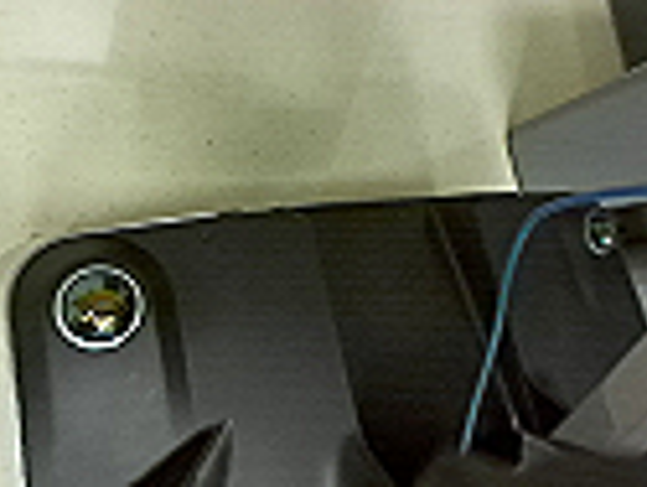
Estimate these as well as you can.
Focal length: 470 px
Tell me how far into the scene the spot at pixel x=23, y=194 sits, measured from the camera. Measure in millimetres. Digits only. 545
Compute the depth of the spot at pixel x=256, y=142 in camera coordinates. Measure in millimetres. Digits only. 710
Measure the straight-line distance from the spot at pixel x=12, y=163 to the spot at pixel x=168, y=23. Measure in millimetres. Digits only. 291
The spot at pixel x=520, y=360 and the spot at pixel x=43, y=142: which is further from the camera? spot at pixel x=43, y=142
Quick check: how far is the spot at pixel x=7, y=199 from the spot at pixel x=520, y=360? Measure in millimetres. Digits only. 592
